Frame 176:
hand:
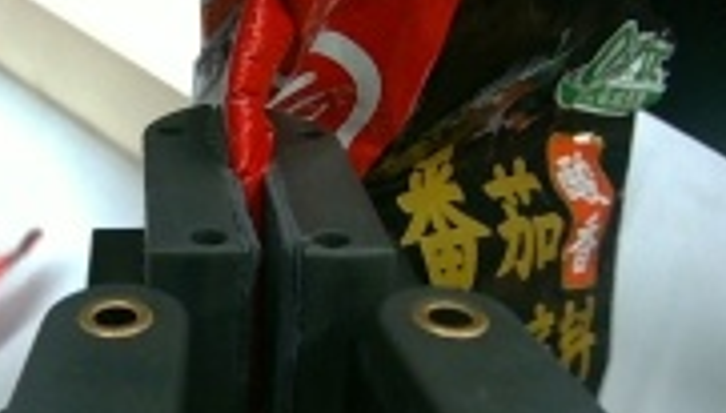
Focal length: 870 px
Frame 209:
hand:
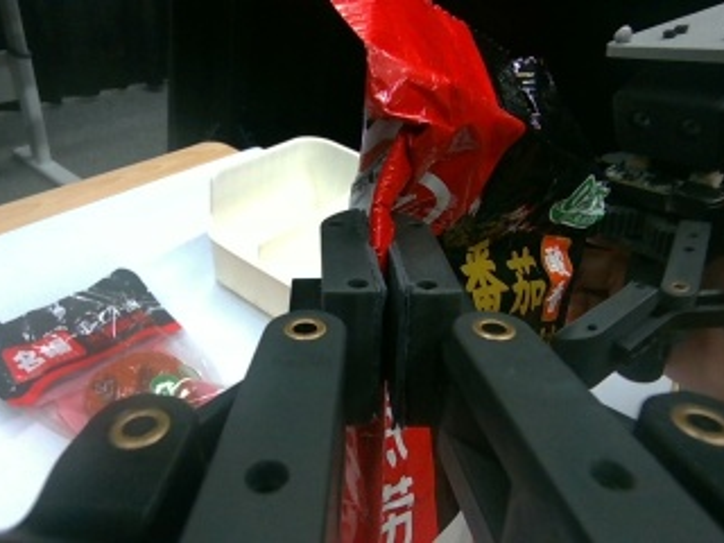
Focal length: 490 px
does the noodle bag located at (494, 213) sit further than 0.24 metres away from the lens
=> No
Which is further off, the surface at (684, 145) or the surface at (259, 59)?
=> The surface at (259, 59)
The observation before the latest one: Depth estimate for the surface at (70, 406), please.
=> 0.063 metres
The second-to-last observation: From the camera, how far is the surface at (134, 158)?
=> 0.324 metres
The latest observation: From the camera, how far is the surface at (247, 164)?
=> 0.390 metres
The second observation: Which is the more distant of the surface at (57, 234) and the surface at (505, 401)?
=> The surface at (57, 234)
